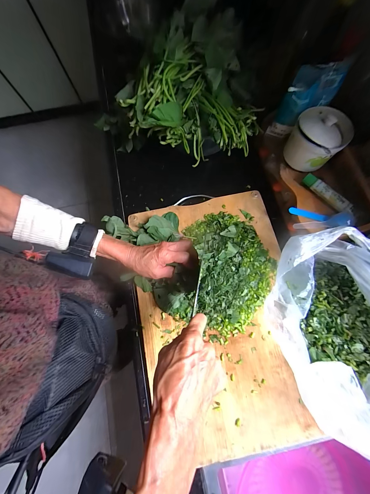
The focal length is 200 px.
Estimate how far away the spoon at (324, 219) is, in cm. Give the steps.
Edge pixels: (290, 213), (354, 220)
Actual size across the line of sight ≈ 12.9 cm
Apparent size = √((354 − 290)² + (220 − 213)²) = 64 px
Depth = focal length × actual size / apparent size = 200 × 12.9 / 64 = 40.3 cm
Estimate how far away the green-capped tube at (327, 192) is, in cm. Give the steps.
Edge pixels: (304, 176), (352, 212)
Actual size across the line of sight ≈ 12.0 cm
Apparent size = √((352 − 304)² + (212 − 176)²) = 60 px
Depth = focal length × actual size / apparent size = 200 × 12.0 / 60 = 40.0 cm
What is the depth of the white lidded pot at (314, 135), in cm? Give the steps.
Edge pixels: (285, 162), (344, 113)
Actual size across the line of sight ≈ 15.2 cm
Apparent size = √((344 − 285)² + (162 − 113)²) = 77 px
Depth = focal length × actual size / apparent size = 200 × 15.2 / 77 = 39.5 cm
